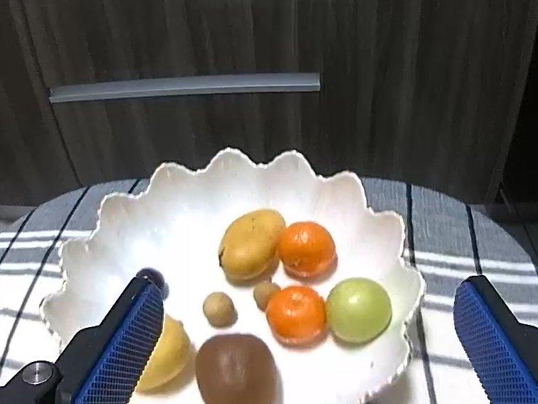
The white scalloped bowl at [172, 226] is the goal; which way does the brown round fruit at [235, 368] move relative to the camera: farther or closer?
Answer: Farther.
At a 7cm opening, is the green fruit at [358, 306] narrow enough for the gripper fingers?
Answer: Yes.
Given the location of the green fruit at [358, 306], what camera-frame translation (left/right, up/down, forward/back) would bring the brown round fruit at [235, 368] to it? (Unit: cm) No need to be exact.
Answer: Right 8cm, up 3cm and forward 3cm.
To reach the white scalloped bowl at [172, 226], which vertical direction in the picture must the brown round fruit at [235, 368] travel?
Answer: Up.
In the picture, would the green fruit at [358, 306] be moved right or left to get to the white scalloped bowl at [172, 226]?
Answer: Left.
